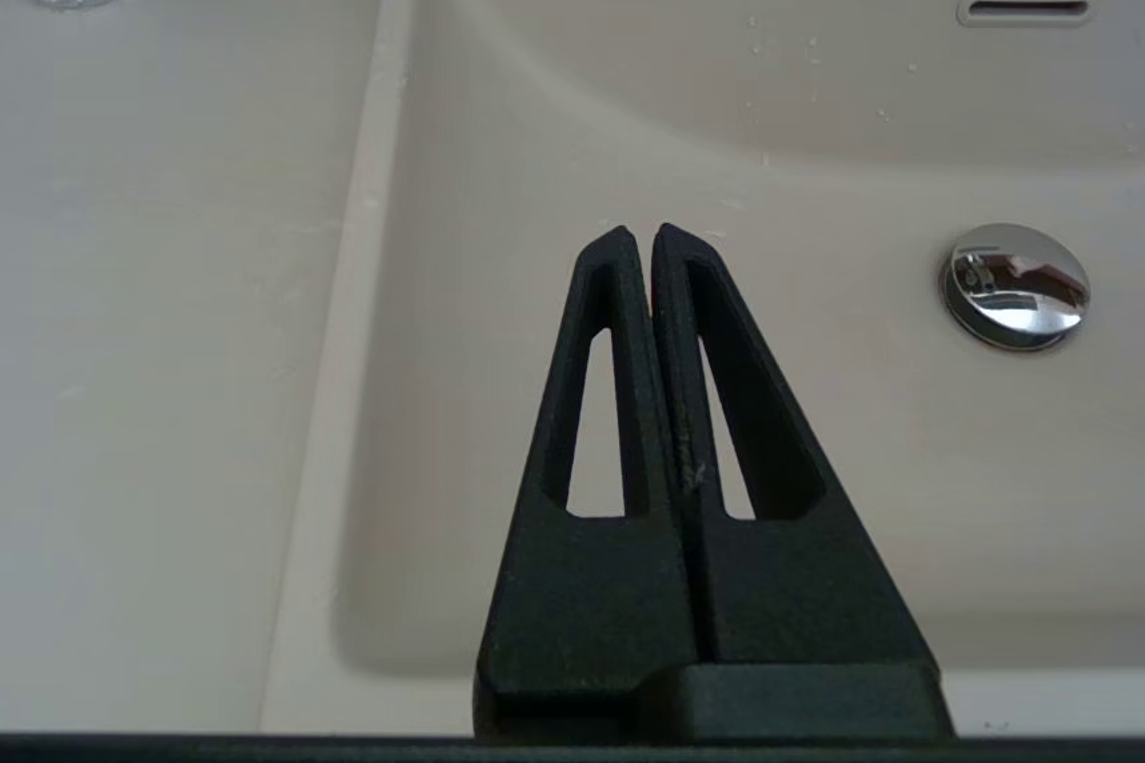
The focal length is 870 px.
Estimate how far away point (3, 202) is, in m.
0.379
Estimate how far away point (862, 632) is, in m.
0.072
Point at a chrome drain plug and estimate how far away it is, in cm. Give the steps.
Pixel: (1013, 280)
Endpoints: (949, 257), (1081, 319)
Span in pixels = √((1081 - 949)² + (319 - 257)²) = 146 px
Actual span ≈ 6.7 cm
Distance = focal length × actual span / span in pixels = 870 × 6.7 / 146 = 39.9 cm
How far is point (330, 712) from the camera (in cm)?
20.2
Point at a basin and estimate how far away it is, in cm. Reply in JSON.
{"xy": [1132, 491], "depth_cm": 37.2}
